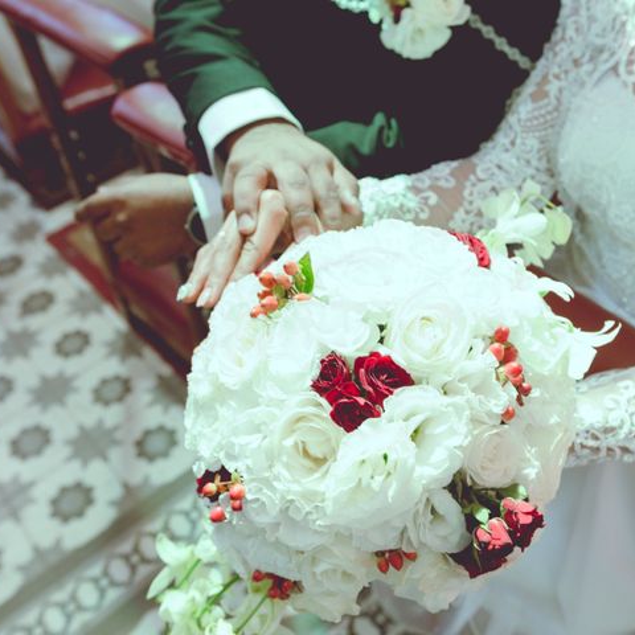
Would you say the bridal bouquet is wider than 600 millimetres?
Nope
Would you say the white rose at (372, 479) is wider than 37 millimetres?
Yep
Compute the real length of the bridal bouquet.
About 360 millimetres, I think.
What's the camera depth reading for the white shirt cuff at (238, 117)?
Maybe 1072 millimetres.
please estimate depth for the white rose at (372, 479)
Roughly 687 millimetres from the viewpoint.
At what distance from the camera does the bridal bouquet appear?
About 698 millimetres from the camera.
